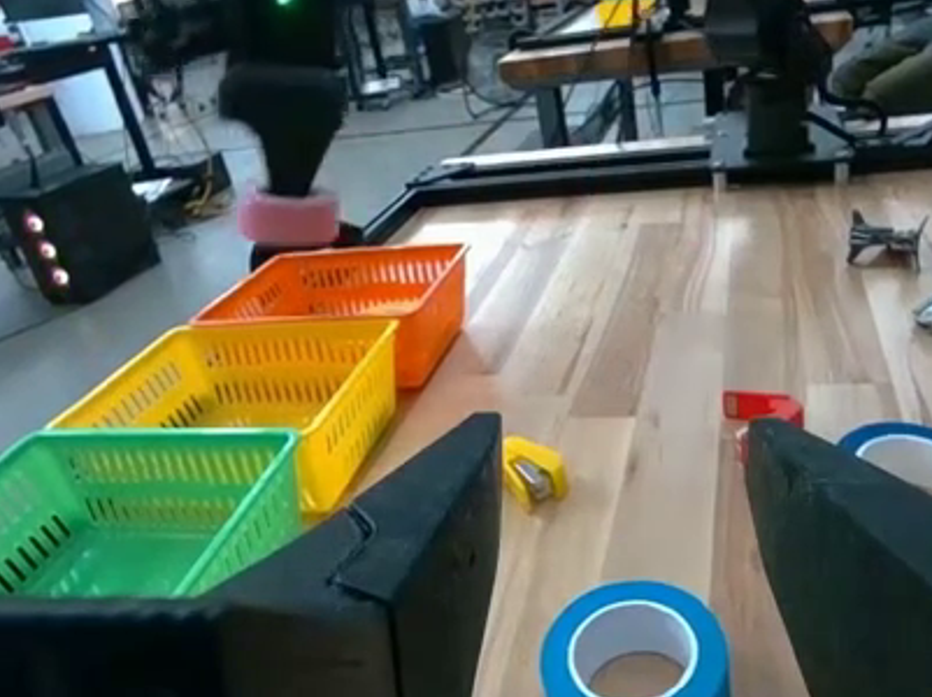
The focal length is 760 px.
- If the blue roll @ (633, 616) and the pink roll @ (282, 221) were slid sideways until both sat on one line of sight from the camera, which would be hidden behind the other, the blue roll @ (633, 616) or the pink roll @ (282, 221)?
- the pink roll
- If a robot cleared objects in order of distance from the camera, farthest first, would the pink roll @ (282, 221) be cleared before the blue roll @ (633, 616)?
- yes
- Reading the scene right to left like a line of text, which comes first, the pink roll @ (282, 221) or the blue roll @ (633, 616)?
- the blue roll
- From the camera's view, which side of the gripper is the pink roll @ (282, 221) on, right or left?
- left
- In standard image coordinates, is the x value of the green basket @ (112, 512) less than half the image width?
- yes
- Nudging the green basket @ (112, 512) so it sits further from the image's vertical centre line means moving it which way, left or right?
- left
